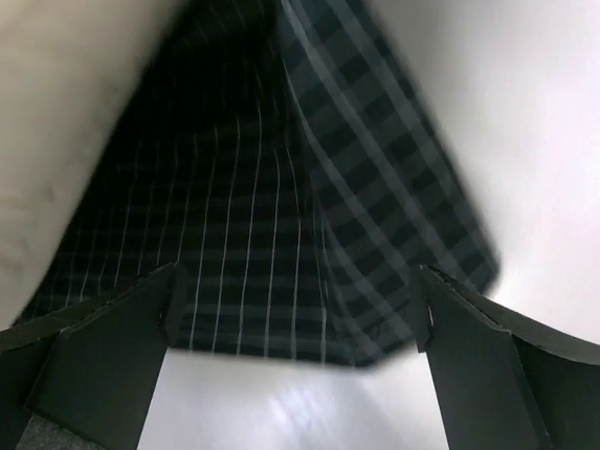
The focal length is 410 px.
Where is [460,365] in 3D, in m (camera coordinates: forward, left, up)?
(0.105, -0.041, -0.036)

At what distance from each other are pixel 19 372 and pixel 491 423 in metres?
0.09

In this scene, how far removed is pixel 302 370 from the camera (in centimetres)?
21.4

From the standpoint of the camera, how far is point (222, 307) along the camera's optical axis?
23.3 centimetres

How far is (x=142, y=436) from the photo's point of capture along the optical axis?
0.25 metres

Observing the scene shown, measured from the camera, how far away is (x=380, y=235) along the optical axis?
183mm

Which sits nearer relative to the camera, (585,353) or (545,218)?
(585,353)

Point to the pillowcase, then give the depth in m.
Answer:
[271, 214], 0.235 m

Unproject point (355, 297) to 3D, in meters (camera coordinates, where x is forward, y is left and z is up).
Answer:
(0.193, -0.026, -0.034)

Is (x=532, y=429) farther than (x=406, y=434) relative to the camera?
No

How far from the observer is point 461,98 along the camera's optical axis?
0.21 meters

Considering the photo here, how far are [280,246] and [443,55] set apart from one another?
5.47 inches

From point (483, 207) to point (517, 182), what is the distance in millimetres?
20

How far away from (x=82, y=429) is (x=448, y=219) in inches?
6.09

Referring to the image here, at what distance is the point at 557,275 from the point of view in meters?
0.17

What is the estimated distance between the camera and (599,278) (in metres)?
0.17

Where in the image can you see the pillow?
(51, 109)

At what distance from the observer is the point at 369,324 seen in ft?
0.64

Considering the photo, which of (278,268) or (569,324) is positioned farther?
(278,268)
